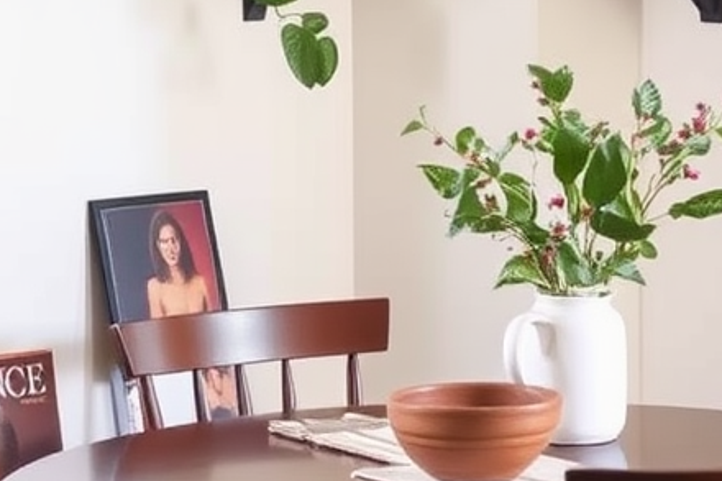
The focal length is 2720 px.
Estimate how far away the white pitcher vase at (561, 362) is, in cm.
336.5
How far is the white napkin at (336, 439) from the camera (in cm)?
347.5
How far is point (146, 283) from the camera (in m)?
4.164
